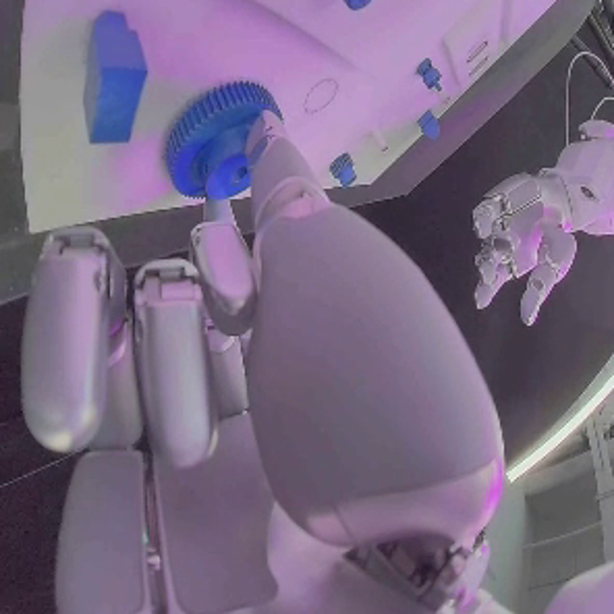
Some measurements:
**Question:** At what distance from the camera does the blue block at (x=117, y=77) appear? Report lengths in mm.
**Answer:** 49 millimeters.

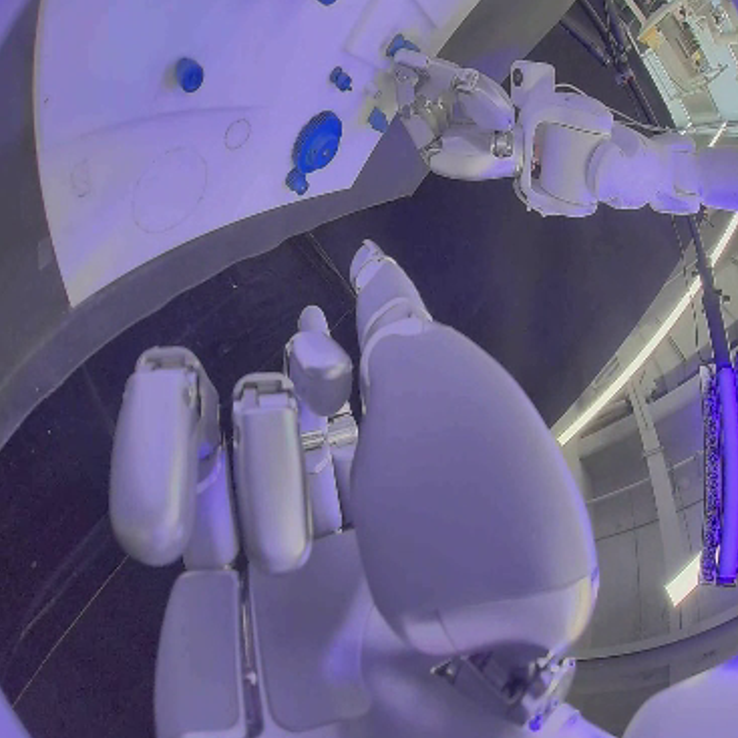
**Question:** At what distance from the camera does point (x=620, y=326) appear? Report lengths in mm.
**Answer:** 910 millimeters.

